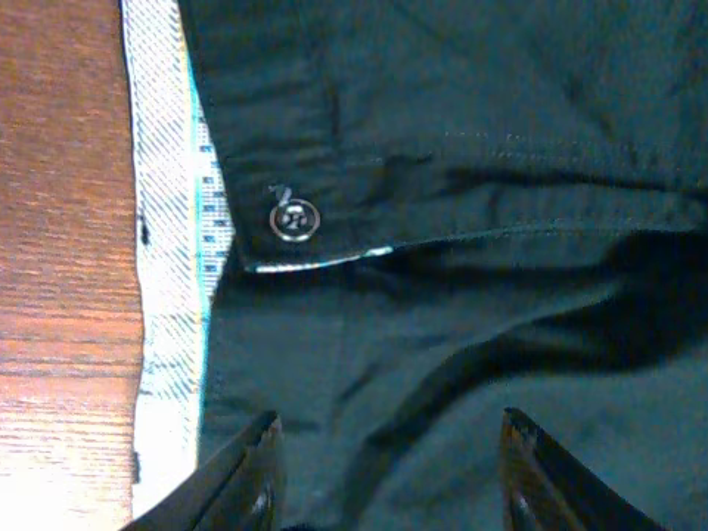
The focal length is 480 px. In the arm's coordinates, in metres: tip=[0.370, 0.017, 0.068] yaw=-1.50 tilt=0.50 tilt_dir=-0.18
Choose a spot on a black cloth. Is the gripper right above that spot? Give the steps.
Black cloth: pixel (592, 157)
Spot straight below the gripper: (363, 365)
Error right in the image ≈ 0.090 m
Error up in the image ≈ 0.082 m
Image right, in the arm's axes = (cos(yaw), sin(yaw)) = (cos(-1.50), sin(-1.50)) = (0.071, -0.997)
Image up, in the arm's axes = (-sin(yaw), cos(yaw)) = (0.997, 0.071)
Move = error right · image right + error up · image up = 0.090 · (0.071, -0.997) + 0.082 · (0.997, 0.071) = (0.088, -0.084) m
Goal = tip + move = (0.370, 0.017) + (0.088, -0.084) = (0.458, -0.067) m
Length of the move = √(0.088² + (-0.084)²) = 0.122 m
Lined up (within 0.02 m)? 0.122 ≥ 0.02, so no
